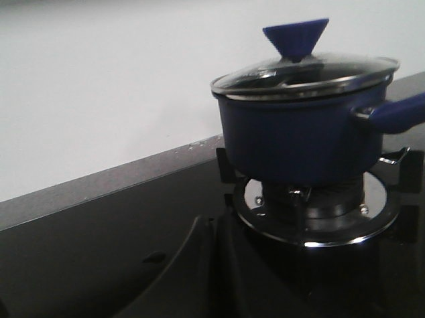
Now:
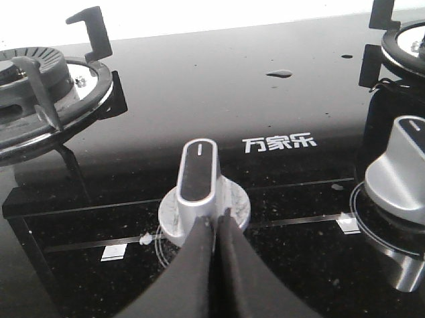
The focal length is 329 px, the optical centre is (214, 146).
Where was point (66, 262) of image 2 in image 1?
out of view
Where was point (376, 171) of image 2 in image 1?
out of view
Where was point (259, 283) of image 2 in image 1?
on the gripper
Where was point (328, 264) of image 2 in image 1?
out of view
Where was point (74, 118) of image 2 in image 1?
out of view
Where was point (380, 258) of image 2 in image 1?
out of view
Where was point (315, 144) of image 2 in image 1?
out of view
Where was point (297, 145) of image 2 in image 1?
out of view
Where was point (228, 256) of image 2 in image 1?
on the gripper
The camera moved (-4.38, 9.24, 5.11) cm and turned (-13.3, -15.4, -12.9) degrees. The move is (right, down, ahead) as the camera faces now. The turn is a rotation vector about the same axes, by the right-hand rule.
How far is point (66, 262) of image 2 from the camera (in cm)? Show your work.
Match in image 1: out of view, so can't triangulate
Depth by eye ≈ 15.8 cm
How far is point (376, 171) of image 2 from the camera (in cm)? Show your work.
Match in image 1: out of view, so can't triangulate
Depth by eye ≈ 16.5 cm
